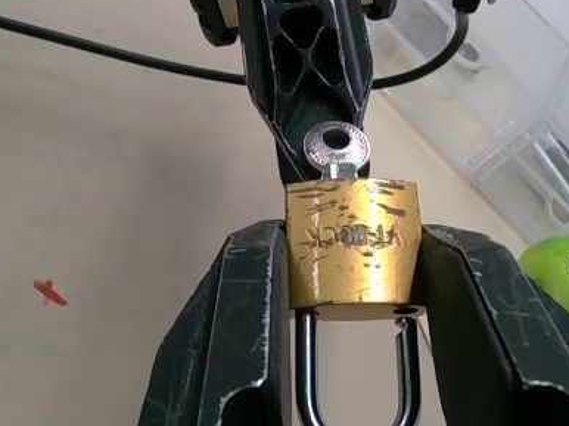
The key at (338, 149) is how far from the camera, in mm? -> around 116 millimeters
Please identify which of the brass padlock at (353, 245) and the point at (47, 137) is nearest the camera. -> the brass padlock at (353, 245)
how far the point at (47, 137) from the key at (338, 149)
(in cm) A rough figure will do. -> around 21 centimeters
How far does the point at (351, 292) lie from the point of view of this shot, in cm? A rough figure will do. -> around 9 centimeters
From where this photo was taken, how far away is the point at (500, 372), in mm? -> around 63 millimeters
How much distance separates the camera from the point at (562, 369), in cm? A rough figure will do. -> around 6 centimeters
